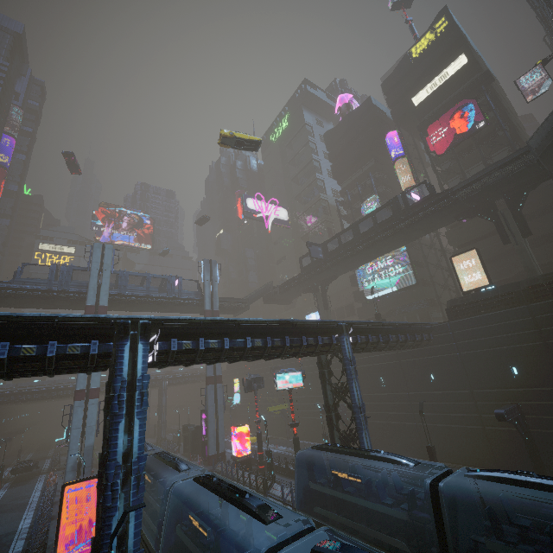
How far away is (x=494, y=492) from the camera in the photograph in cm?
1878

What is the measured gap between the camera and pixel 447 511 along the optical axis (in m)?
9.50

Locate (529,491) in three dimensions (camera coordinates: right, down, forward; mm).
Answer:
(16696, 14184, 18266)

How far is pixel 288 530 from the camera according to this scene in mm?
17828

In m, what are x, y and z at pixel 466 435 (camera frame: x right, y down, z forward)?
(16.41, 13.72, 23.92)

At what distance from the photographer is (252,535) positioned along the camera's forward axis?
9.58 meters

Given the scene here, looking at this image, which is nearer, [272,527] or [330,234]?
[272,527]

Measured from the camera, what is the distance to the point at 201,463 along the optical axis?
33781 millimetres

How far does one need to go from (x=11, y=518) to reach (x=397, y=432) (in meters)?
37.1

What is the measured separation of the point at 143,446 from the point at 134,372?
3.95 m

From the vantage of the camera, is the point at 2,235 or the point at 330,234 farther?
the point at 2,235

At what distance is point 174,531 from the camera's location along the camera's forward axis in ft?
40.5

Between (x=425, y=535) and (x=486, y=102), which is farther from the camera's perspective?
(x=486, y=102)

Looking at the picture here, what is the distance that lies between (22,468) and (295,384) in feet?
130

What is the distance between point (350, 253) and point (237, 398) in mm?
37348

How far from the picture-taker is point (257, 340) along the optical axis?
15.7 meters

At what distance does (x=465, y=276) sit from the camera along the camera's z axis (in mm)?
34812

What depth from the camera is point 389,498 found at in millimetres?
11773

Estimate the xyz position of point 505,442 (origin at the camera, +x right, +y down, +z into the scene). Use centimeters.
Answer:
(1812, 1319, 2192)

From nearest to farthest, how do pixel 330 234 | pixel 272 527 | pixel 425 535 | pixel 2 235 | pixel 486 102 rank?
pixel 425 535
pixel 272 527
pixel 486 102
pixel 330 234
pixel 2 235

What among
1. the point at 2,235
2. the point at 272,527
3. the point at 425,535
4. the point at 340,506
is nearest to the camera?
the point at 425,535

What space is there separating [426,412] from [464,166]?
1231 inches

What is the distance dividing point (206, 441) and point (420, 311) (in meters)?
34.0
